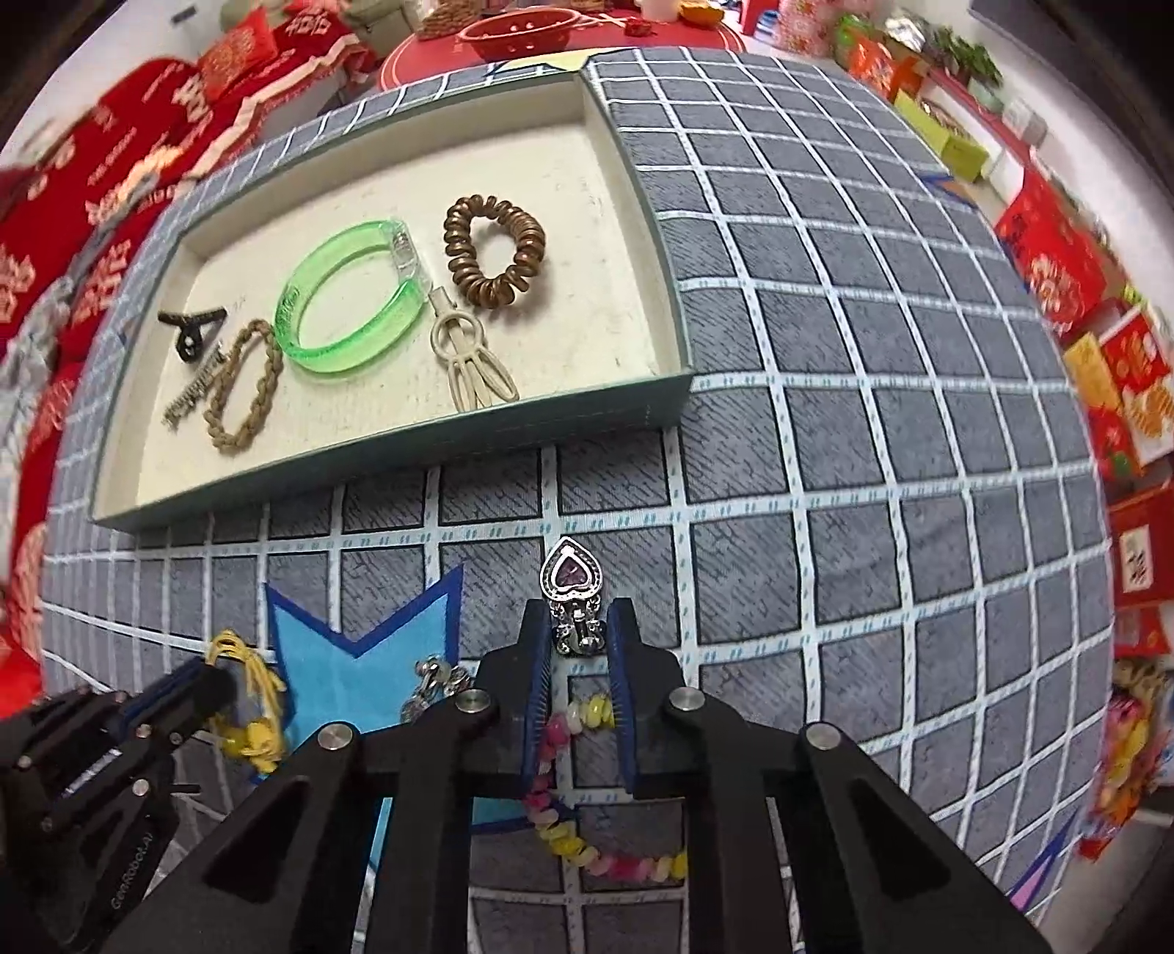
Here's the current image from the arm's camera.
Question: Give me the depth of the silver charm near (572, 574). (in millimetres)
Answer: Somewhere near 132 mm.

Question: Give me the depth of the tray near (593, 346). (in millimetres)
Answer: Somewhere near 151 mm.

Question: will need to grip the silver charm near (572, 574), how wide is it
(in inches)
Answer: 0.6 in or so.

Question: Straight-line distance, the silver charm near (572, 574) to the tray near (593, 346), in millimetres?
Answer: 78 mm

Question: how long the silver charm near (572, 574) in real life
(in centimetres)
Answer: About 3.5 cm.

